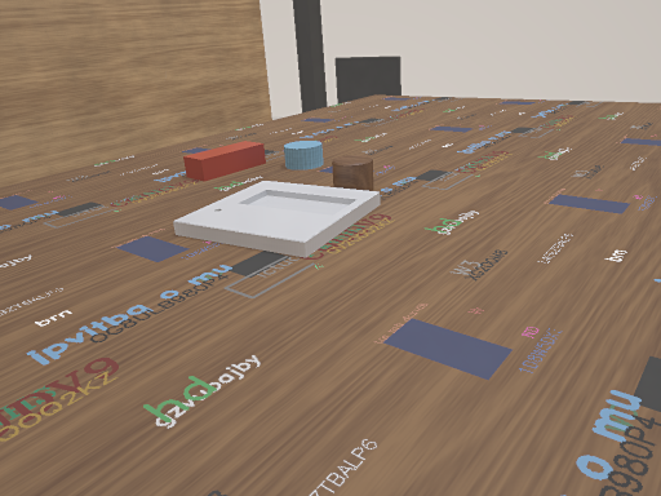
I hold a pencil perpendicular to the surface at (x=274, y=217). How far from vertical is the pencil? roughly 0 degrees
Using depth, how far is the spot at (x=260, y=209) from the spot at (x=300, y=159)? roughly 12.3 cm
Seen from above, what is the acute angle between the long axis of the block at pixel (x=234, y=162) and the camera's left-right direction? roughly 48 degrees
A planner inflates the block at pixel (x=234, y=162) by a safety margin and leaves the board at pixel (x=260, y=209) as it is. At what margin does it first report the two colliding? roughly 6.5 cm
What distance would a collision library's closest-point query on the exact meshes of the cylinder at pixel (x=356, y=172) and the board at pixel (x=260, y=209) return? roughly 0.9 cm
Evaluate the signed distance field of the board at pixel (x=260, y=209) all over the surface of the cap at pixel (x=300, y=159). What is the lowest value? roughly 6.0 cm
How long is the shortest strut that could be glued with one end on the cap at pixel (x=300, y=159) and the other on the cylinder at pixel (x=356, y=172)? roughly 6.0 cm
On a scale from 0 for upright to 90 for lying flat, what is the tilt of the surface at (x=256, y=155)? roughly 0 degrees
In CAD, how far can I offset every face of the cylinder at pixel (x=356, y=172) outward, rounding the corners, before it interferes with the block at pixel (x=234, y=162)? roughly 10.3 cm
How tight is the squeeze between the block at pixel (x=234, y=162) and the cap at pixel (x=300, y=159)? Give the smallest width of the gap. roughly 2.1 cm
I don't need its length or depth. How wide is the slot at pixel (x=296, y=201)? roughly 3.0 cm
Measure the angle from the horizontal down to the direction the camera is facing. roughly 23 degrees
